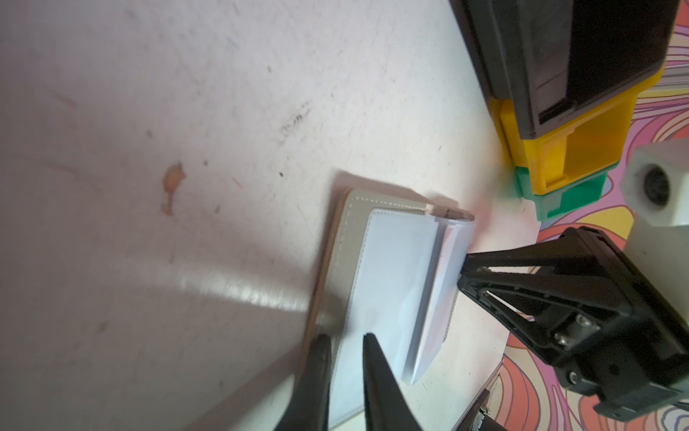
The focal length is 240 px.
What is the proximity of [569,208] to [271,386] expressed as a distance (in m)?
0.40

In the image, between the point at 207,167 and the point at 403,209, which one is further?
the point at 403,209

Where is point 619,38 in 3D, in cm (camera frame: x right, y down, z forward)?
(16.1, -9.6, 14.1)

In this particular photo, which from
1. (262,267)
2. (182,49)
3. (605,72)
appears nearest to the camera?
(182,49)

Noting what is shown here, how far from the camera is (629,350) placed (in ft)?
0.44

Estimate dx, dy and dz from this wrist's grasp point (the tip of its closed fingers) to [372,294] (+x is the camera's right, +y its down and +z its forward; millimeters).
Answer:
(13, -17, 13)

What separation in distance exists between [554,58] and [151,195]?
169 mm

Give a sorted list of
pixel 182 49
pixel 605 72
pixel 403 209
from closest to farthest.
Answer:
pixel 182 49 < pixel 403 209 < pixel 605 72

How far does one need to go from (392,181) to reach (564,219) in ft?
2.52

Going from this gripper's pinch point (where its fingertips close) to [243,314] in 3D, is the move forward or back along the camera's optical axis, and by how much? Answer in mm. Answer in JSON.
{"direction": "back", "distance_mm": 22}

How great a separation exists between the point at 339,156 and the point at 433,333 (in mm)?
134

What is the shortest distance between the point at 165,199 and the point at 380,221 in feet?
0.23

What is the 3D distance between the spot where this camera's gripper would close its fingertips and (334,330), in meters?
0.008

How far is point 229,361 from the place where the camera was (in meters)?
0.07

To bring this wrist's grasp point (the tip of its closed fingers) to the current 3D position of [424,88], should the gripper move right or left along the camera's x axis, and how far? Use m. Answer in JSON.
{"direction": "right", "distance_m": 0.036}

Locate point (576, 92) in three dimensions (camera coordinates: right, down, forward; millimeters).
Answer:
(140, -68, 146)

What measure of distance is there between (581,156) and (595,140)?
0.02 metres

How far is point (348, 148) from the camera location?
84 mm

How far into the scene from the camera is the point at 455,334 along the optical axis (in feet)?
0.81

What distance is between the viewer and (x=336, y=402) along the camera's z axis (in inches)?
4.14

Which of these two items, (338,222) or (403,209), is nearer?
(338,222)

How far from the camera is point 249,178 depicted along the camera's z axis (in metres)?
0.06

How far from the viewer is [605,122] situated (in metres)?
0.23

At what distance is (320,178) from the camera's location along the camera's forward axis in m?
0.08

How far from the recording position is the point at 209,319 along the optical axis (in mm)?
65

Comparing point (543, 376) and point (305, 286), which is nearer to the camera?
point (305, 286)

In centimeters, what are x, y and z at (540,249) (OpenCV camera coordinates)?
(13.6, 2.4, 16.8)
